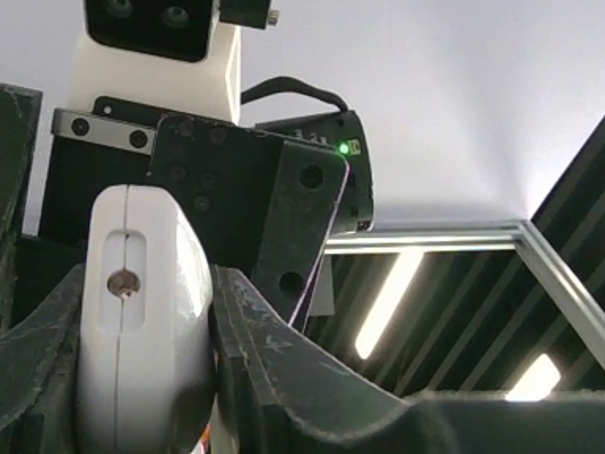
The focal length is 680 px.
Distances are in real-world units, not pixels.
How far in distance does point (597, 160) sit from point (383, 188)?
6.050 feet

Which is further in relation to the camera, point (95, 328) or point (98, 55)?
point (98, 55)

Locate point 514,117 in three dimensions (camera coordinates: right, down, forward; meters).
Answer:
(0.265, -0.142, 0.930)

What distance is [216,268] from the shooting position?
14.0 cm

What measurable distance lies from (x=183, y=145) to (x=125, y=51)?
1.55 inches

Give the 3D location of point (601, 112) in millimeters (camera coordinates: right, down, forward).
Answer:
(382, -152, 967)

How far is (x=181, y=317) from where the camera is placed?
10.2 cm

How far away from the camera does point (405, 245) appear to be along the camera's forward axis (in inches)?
40.32

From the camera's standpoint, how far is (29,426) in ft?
0.210

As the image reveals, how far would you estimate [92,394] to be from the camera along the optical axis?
0.092 metres

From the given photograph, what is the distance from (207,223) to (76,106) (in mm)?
64

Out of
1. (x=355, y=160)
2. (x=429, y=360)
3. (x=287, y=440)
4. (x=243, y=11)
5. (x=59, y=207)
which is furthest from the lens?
(x=429, y=360)

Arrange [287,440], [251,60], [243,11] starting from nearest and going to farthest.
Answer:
[287,440]
[243,11]
[251,60]

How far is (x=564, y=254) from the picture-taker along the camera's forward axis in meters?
2.739

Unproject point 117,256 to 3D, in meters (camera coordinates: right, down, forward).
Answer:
(-0.029, 0.005, 0.105)

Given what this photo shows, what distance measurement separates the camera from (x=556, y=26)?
83.8cm

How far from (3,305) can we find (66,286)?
7.9 cm

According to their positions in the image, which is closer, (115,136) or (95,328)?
(95,328)

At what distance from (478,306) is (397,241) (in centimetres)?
247.0

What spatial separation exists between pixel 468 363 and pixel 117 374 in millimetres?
3507

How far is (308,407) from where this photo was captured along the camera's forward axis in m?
0.077

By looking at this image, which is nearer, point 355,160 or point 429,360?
point 355,160

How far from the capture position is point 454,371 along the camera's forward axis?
3556mm
